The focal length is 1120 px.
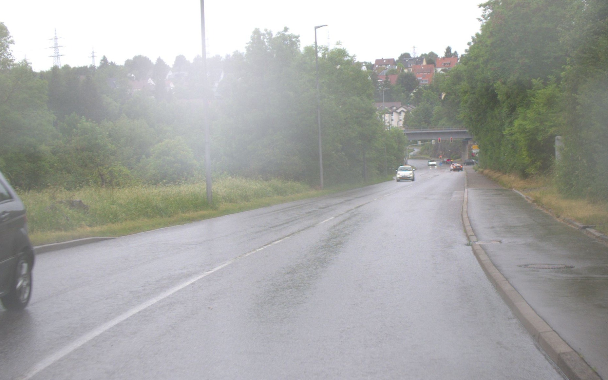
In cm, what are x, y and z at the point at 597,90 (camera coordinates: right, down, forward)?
(729, -245, 2790)

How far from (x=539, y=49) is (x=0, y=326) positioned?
165ft

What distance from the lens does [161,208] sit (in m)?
31.9

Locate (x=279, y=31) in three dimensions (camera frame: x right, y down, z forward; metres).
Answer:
(-1.53, -9.75, 69.53)

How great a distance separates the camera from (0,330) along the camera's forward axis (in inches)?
404

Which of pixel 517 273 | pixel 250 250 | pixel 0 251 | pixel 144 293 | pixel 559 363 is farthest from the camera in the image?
pixel 250 250

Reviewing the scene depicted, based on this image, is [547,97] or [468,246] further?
[547,97]

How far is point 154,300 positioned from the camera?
41.8 feet

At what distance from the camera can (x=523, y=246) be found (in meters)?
19.2

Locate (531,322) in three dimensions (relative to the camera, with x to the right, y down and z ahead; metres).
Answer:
(2.12, 1.23, 10.46)

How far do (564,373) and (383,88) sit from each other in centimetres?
7158

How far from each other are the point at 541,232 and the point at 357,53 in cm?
5767

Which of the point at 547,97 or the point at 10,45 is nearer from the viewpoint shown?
the point at 547,97

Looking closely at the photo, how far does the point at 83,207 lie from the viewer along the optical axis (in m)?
26.9

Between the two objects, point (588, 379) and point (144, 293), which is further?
point (144, 293)

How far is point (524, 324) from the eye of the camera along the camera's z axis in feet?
34.6

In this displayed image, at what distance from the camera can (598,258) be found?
54.4 feet

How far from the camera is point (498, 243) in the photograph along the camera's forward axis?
20585 millimetres

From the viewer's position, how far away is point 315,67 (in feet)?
224

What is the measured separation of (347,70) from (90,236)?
56.4m

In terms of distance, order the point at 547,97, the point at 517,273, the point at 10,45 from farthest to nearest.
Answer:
the point at 10,45
the point at 547,97
the point at 517,273

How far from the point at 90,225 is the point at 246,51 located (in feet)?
146

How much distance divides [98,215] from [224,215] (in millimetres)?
8837
